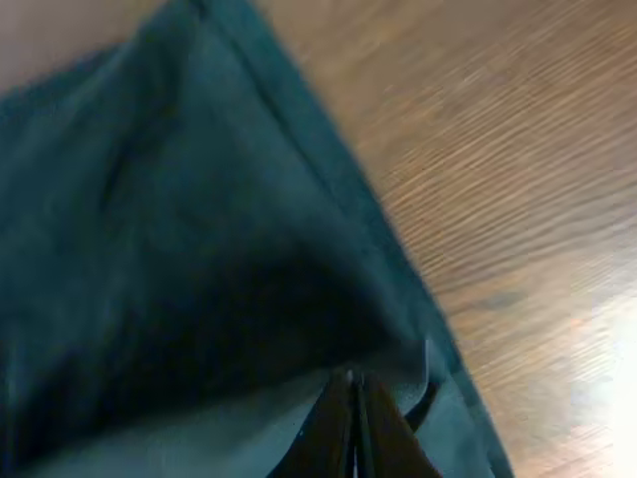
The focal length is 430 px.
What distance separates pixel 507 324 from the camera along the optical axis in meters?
0.193

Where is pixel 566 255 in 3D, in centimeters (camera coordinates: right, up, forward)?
(11.2, -0.8, 18.6)

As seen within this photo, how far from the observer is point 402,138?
20.8 centimetres

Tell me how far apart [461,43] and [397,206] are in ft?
0.275

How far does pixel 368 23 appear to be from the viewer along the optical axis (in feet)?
0.701

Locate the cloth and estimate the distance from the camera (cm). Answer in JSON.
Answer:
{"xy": [133, 239], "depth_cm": 25.3}

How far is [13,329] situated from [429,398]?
0.250 metres

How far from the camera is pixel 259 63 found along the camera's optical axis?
22.9cm

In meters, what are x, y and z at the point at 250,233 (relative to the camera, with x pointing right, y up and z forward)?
(-0.035, 0.003, 0.231)

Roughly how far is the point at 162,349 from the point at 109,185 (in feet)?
0.326

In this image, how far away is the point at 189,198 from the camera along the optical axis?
242mm

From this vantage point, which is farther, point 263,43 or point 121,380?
point 121,380

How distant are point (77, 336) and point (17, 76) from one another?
6.46 inches

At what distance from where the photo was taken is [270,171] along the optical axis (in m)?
0.228

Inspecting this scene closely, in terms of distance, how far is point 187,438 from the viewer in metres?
0.241

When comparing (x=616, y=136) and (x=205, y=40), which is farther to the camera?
(x=205, y=40)

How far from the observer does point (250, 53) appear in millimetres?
230

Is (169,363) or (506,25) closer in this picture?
(506,25)
